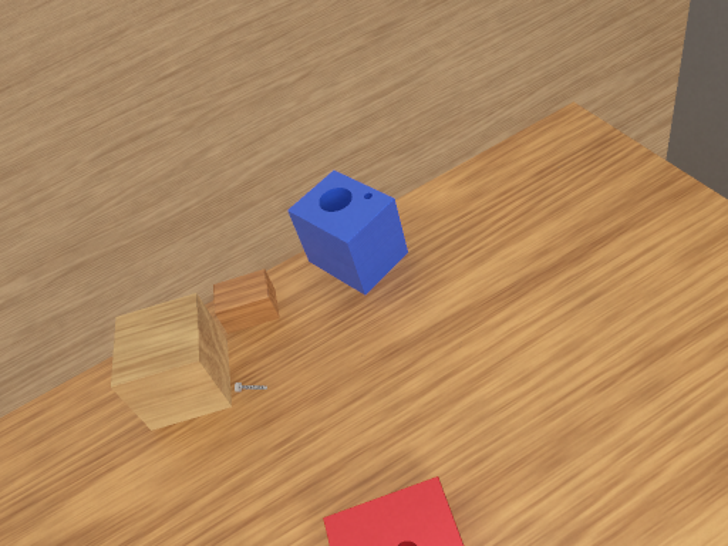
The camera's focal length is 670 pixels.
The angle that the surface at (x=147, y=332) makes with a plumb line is 90 deg.
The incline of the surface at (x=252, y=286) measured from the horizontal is 0 deg.
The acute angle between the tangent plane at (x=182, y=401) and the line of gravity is 0 deg.
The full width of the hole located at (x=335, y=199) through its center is 1 inch.
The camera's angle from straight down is 43 deg.
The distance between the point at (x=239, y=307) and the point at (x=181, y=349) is 3 inches.
